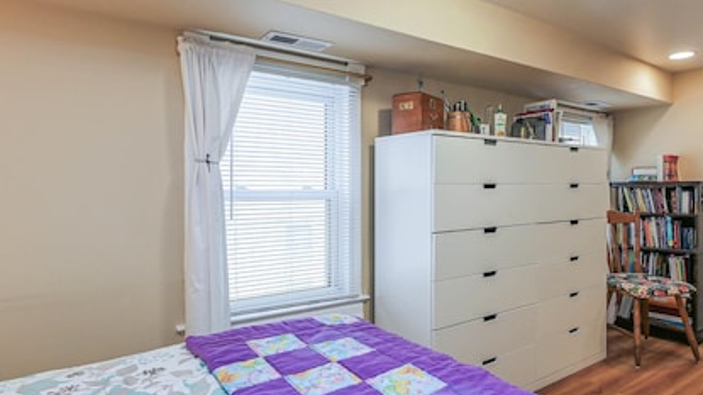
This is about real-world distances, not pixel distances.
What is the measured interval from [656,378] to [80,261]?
337 cm

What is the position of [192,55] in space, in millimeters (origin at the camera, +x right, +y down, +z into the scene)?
(-718, -652, 2151)

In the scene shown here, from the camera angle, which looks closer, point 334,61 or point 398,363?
point 398,363

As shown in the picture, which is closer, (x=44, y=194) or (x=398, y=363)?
(x=398, y=363)

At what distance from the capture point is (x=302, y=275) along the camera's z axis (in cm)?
257

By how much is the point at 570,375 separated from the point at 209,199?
2558 millimetres

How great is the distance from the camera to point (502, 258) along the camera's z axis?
2573 mm

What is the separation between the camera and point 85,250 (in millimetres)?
2015

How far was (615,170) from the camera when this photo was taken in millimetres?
4188

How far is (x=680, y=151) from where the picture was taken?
3.70m

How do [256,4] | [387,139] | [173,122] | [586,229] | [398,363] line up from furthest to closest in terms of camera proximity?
1. [586,229]
2. [387,139]
3. [173,122]
4. [256,4]
5. [398,363]

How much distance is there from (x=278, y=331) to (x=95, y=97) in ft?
4.13

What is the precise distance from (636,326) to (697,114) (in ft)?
6.26

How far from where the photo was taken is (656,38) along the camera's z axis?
2.84 m

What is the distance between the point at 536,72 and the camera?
2.78 metres

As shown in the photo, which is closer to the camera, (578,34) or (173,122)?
(173,122)

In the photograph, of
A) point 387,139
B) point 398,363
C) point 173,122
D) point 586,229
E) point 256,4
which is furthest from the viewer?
point 586,229

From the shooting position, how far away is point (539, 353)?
2.77m

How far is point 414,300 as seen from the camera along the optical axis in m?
2.42

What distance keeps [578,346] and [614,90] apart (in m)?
1.90

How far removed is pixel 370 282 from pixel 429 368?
1.29 meters

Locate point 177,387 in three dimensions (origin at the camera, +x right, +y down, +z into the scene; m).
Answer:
(-0.52, 0.57, 1.42)

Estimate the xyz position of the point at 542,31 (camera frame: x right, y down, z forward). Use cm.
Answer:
(119, -103, 271)
